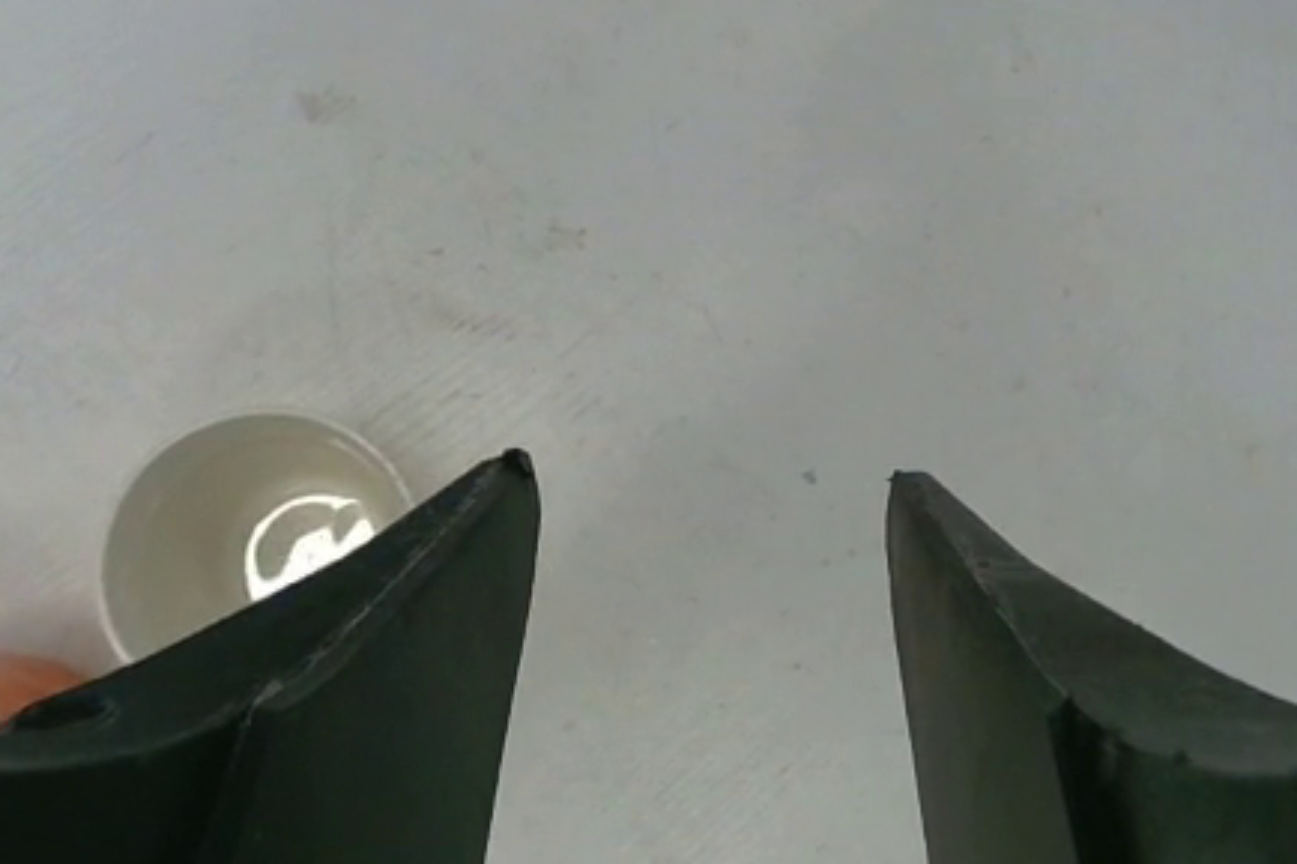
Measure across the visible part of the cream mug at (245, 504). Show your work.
Real size ≈ 8.0 cm
Edges: (102, 580), (367, 441)
Size in pixels = √((367 - 102)² + (580 - 441)²) = 299 px
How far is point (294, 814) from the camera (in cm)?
7.6
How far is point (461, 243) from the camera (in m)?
0.423
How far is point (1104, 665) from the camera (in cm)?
8.4
